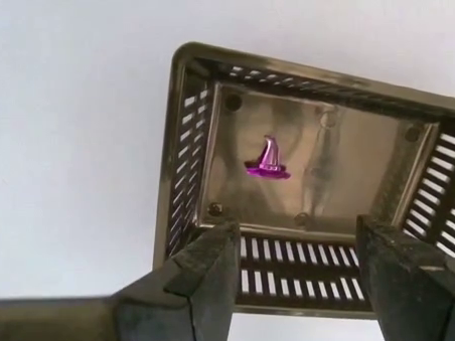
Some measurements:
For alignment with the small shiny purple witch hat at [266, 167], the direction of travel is left.
